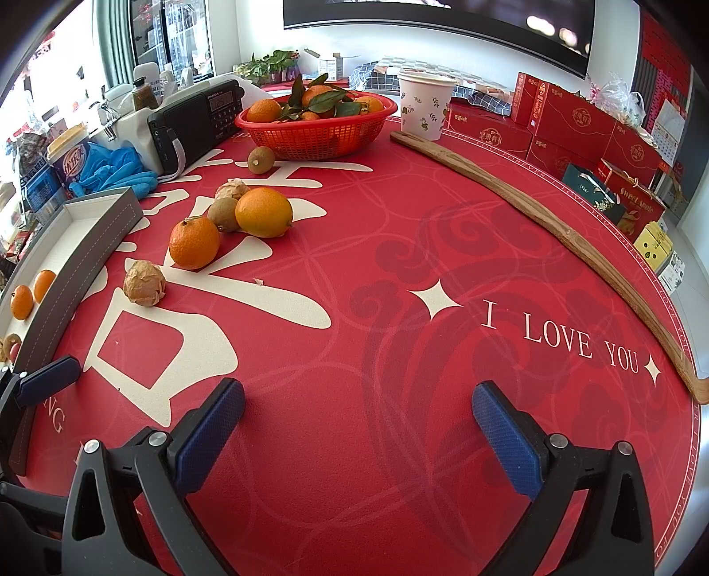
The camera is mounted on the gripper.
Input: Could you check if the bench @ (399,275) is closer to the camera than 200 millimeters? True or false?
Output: True
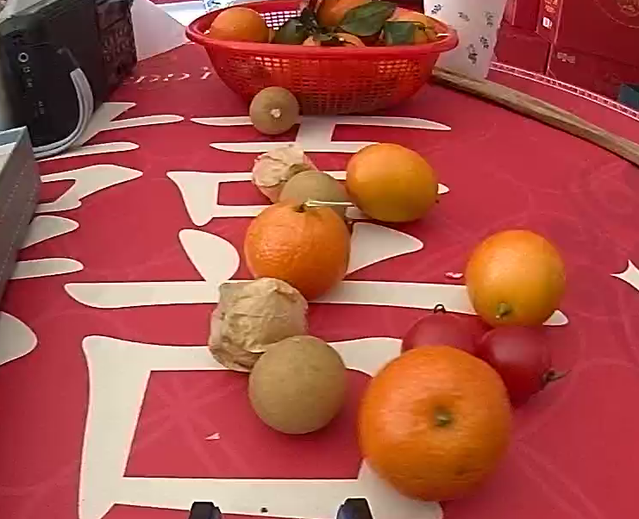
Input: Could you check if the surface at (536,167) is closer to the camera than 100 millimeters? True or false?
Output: False
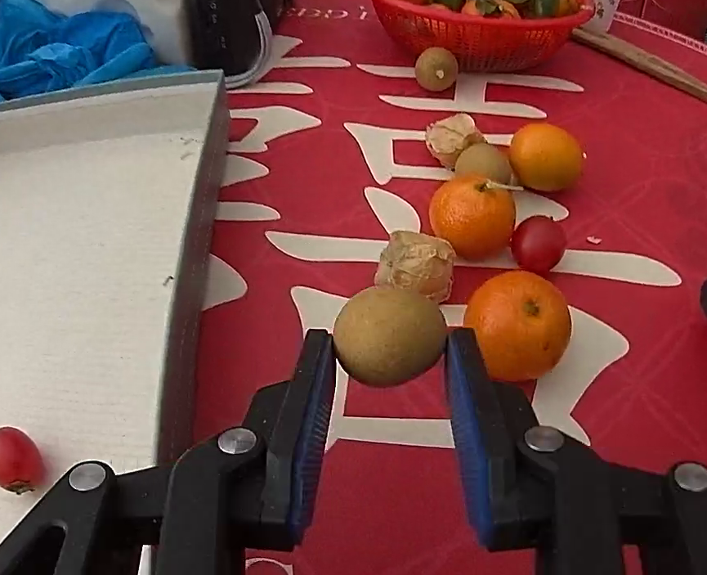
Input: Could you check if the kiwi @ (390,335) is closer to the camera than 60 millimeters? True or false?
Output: False
